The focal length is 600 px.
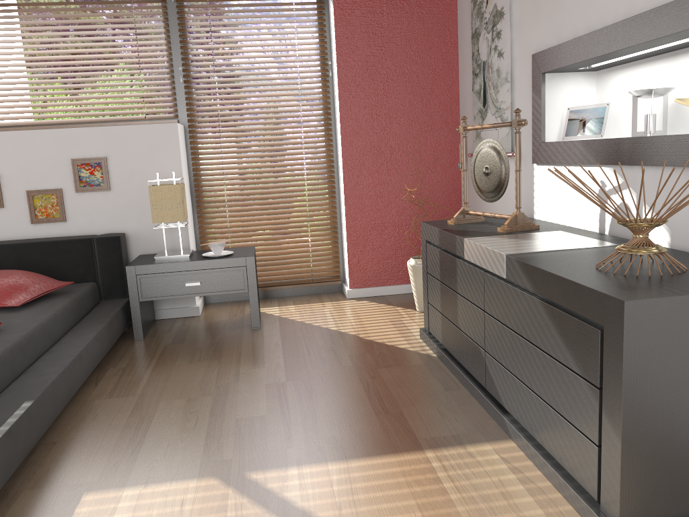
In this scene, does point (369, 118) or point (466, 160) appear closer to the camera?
point (466, 160)

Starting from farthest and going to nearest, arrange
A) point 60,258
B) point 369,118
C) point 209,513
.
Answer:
point 369,118, point 60,258, point 209,513

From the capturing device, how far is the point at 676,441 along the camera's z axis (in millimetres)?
1393

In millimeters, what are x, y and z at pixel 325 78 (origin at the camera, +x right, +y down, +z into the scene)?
(-123, -1199, 3973)

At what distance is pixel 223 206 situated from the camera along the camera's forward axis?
157 inches

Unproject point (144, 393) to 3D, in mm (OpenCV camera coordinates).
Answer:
(-854, 577, 2554)

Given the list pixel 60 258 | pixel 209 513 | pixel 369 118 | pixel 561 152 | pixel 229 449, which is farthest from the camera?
pixel 369 118

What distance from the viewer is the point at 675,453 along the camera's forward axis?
4.59ft

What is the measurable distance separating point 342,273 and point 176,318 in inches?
46.1

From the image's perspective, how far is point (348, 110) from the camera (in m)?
3.82

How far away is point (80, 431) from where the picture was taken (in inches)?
87.6

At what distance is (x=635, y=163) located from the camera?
83.0 inches

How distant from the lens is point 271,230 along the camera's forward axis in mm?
4121

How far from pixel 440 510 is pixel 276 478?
0.51 m

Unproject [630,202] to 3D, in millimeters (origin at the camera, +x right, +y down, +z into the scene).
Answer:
(1047, -204, 2188)

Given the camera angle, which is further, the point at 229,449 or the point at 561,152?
the point at 561,152

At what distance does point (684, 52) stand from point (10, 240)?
11.4 ft

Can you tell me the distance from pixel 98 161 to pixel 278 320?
1.43 meters

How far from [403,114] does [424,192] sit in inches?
20.9

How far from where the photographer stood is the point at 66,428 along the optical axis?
2.25 metres

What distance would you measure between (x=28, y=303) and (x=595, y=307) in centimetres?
269

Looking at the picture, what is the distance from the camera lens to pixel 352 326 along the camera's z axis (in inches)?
133
